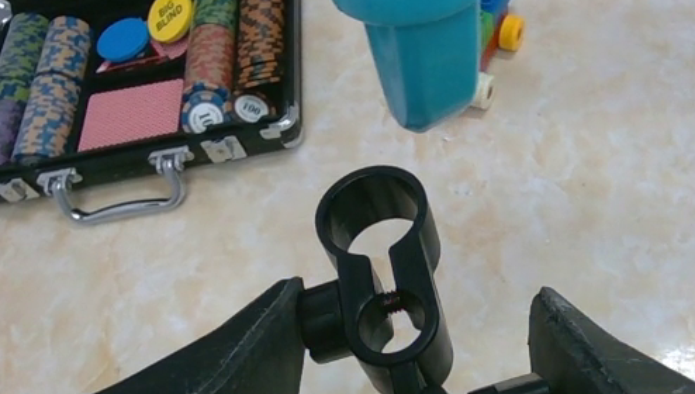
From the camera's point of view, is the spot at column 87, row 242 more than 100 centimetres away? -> Nope.
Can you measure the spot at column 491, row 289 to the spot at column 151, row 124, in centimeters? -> 31.3
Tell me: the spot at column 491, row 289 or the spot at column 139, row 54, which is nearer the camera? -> spot at column 491, row 289
